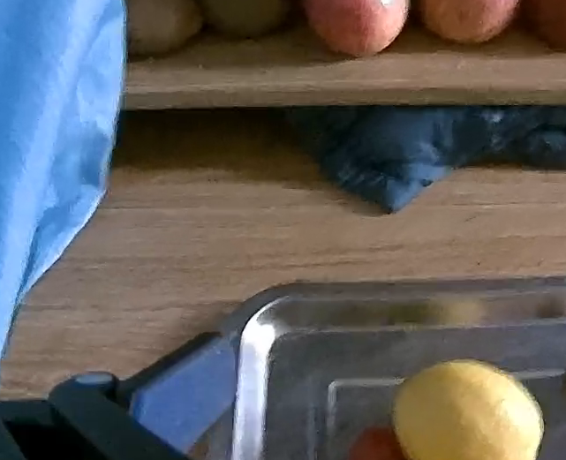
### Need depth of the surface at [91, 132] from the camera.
0.387m

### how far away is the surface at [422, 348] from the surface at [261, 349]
0.082m

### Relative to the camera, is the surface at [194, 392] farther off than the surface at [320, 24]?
no

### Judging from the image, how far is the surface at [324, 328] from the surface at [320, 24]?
0.176m

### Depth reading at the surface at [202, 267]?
0.381m

